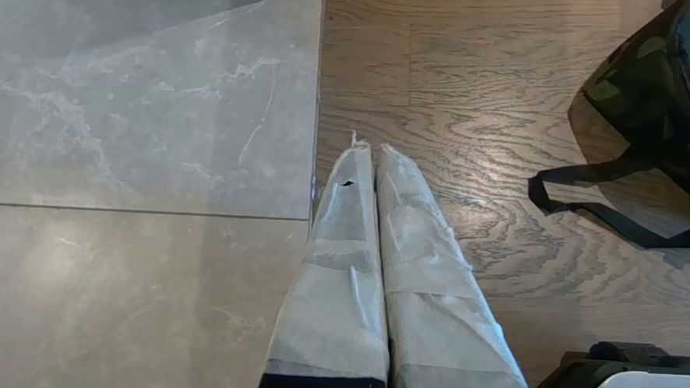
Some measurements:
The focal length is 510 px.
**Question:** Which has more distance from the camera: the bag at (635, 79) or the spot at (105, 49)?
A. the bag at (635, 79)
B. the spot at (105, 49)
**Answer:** B.

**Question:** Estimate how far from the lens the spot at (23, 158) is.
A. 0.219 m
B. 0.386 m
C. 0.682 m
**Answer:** C.

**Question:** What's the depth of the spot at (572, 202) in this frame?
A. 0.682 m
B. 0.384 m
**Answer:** A.

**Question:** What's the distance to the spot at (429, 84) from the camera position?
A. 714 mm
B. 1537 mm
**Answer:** A.

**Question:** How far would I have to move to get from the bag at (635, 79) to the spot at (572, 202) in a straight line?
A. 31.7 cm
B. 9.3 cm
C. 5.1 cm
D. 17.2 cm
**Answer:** D.

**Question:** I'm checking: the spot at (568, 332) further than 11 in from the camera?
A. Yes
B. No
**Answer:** A.

